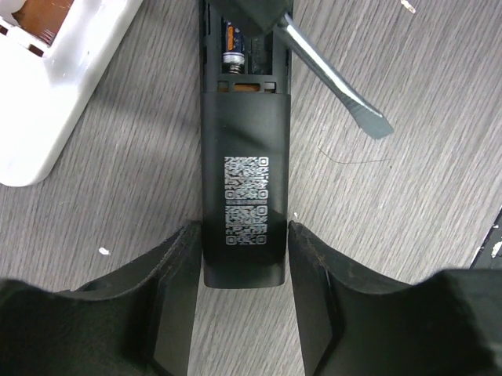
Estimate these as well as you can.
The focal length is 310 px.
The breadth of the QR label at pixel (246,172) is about 0.02 m.
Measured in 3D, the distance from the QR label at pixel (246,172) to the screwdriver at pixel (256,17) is 0.08 m.
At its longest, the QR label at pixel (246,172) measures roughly 0.04 m.
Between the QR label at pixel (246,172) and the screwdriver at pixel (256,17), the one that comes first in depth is the screwdriver.
